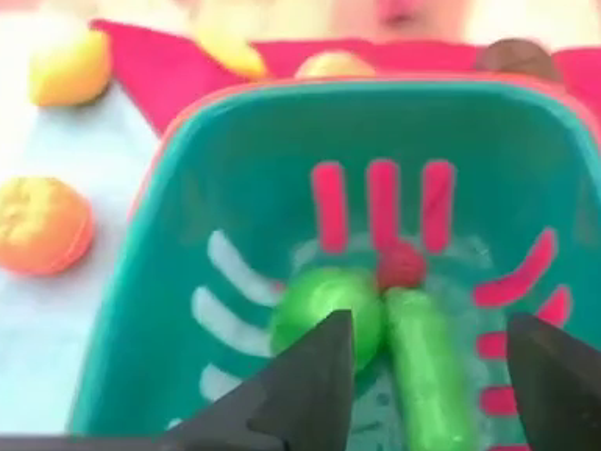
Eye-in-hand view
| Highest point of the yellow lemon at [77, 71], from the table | 3.4 centimetres. |
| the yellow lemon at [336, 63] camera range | 30.0 centimetres. |
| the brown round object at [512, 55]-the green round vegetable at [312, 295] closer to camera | The green round vegetable. |
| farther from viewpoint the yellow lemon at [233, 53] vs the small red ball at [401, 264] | The yellow lemon. |
